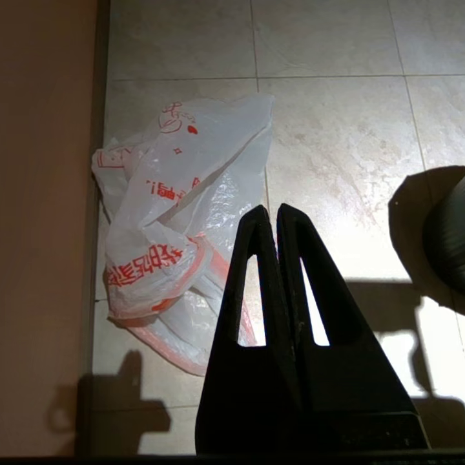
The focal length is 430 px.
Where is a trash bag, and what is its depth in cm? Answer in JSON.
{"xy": [179, 176], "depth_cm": 55.8}
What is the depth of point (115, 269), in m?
0.538
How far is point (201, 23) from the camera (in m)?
0.999
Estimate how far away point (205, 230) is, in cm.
73.1
